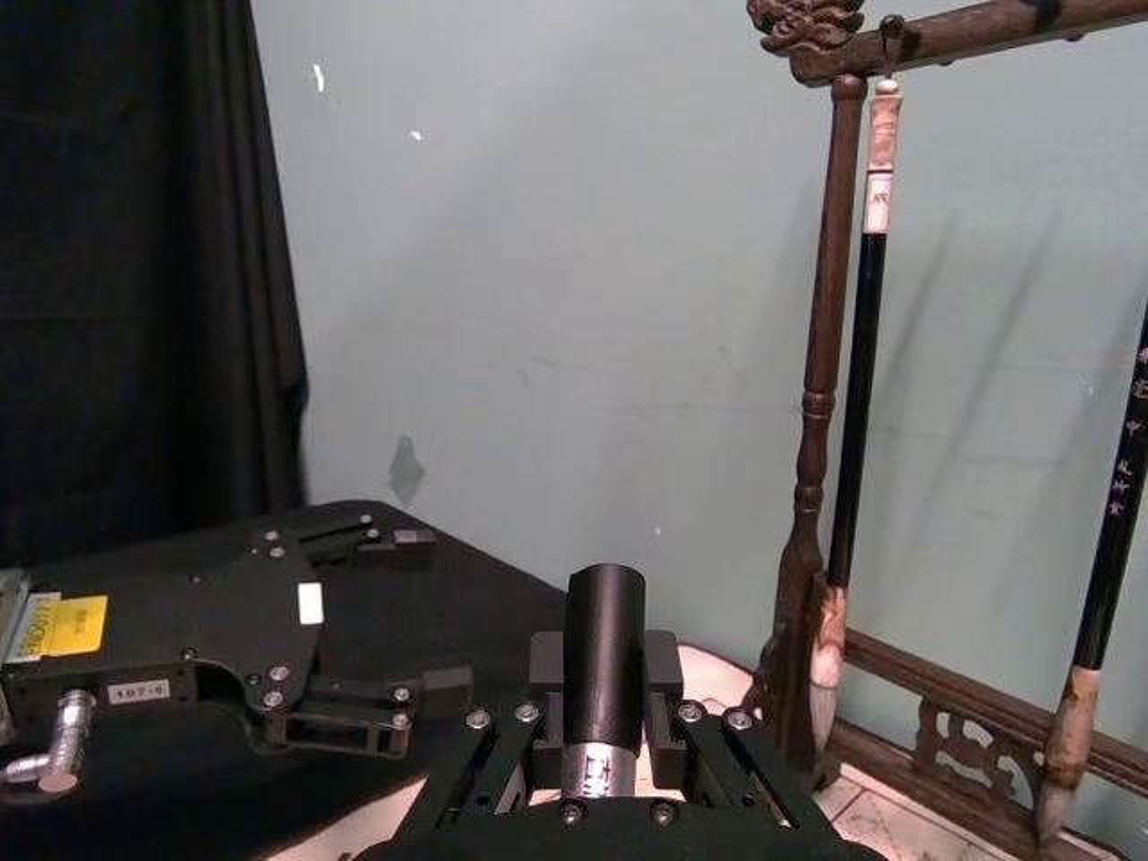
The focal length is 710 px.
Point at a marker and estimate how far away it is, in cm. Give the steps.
Position in the image: (605, 678)
Endpoints: (564, 685), (645, 687)
Span in the image = √((645 - 564)² + (687 - 685)²) = 81 px
Real span ≈ 1.8 cm
Distance = focal length × real span / span in the image = 710 × 1.8 / 81 = 15.8 cm
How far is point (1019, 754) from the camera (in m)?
0.245
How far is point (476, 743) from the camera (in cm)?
13.5
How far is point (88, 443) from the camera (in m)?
0.737
